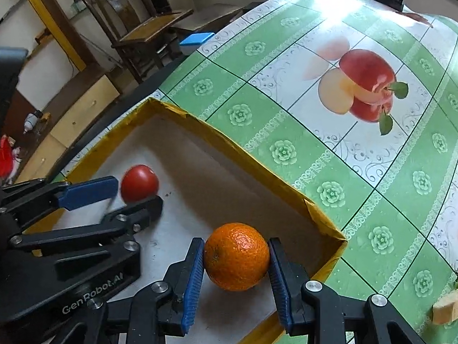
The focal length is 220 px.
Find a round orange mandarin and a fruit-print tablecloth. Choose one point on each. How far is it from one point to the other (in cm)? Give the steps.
Round orange mandarin: pixel (236, 256), depth ≈ 10.2 cm
Fruit-print tablecloth: pixel (355, 135), depth ≈ 15.7 cm
Gap in the image plane ≈ 12.4 cm
Depth gap = 15.7 − 10.2 = 5.5 cm
Straight-line distance = √(gap in the image plane² + depth gap²) = √(12.4² + 5.5²) = 13.6 cm
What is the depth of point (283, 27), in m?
0.185
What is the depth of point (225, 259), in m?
0.102
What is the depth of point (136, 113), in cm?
17.0
